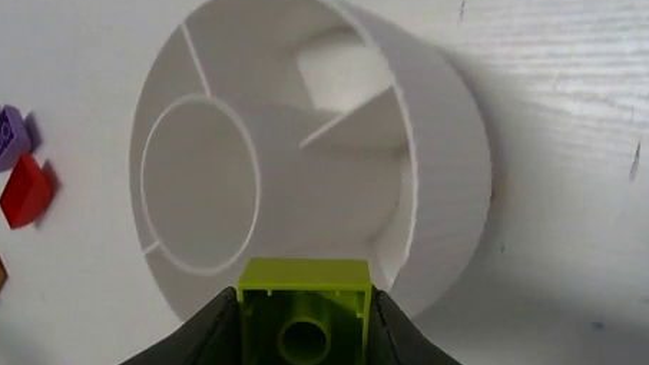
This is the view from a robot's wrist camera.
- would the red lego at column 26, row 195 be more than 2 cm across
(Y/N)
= Y
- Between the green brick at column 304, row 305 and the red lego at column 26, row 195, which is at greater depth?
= red lego
